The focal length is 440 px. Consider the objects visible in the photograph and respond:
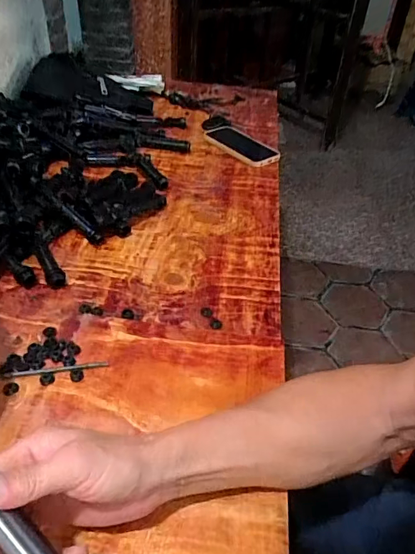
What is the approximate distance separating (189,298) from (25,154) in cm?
35.5

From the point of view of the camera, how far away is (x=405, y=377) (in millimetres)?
392

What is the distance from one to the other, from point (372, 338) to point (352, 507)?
2.902 ft

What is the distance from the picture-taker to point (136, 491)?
31.4 cm

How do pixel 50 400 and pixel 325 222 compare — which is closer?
pixel 50 400

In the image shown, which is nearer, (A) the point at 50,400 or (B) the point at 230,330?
(A) the point at 50,400

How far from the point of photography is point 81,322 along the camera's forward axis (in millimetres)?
529

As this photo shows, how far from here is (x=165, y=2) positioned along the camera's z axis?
6.483 ft

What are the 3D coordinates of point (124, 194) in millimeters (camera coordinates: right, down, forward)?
(-137, -136, 717)

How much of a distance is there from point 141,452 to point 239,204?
19.90 inches

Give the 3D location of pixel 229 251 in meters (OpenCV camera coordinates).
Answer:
(0.034, -0.039, 0.651)

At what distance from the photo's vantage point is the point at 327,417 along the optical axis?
387 millimetres

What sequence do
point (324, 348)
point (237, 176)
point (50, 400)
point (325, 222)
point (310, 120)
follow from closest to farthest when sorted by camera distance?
point (50, 400) → point (237, 176) → point (324, 348) → point (325, 222) → point (310, 120)

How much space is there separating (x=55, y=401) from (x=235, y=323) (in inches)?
8.88

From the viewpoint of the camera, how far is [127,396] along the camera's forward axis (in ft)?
1.488

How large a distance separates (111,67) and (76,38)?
18.6cm

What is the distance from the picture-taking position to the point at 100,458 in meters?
0.298

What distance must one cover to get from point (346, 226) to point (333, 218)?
0.073 meters

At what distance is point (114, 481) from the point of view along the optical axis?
29.7 centimetres

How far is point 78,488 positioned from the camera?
0.291 m

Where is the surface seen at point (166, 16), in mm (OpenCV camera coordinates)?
(-204, -1284, 2147)

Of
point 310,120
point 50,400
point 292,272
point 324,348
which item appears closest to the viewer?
point 50,400

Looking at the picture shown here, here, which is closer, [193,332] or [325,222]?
[193,332]
